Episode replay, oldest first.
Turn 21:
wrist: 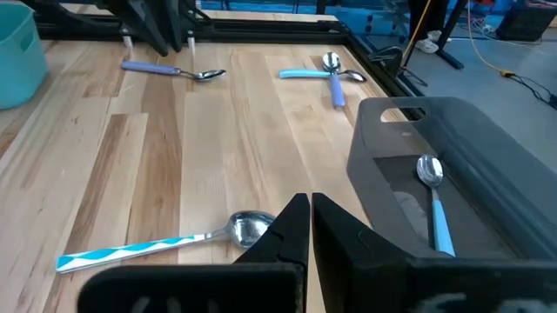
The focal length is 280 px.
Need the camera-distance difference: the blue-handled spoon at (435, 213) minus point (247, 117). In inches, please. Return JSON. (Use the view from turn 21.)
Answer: {"answer_in": -3.7}
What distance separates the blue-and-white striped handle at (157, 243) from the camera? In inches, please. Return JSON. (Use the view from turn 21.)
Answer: {"answer_in": 9.1}
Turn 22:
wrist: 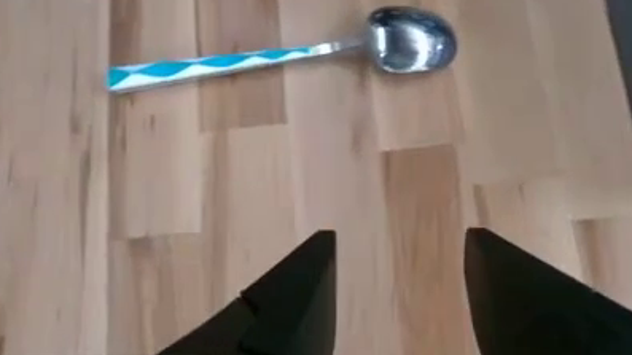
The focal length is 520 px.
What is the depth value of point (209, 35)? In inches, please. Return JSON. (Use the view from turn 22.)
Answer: {"answer_in": 10.8}
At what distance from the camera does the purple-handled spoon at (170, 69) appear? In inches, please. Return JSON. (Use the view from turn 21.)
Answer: {"answer_in": 17.1}
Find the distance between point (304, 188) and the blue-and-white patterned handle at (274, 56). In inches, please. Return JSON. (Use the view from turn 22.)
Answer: {"answer_in": 2.7}
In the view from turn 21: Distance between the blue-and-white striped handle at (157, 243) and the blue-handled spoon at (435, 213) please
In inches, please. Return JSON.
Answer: {"answer_in": 10.4}
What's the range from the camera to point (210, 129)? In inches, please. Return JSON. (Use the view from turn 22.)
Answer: {"answer_in": 10.3}
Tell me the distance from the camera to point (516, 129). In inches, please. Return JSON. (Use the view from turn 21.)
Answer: {"answer_in": 81.1}
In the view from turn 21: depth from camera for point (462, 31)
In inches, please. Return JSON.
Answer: {"answer_in": 129.8}
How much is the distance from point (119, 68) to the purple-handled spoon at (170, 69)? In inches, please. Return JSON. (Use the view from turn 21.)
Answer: {"answer_in": 3.1}
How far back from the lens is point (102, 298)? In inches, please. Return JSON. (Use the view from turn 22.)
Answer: {"answer_in": 9.7}
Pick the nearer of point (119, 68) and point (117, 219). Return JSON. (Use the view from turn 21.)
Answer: {"answer": "point (117, 219)"}
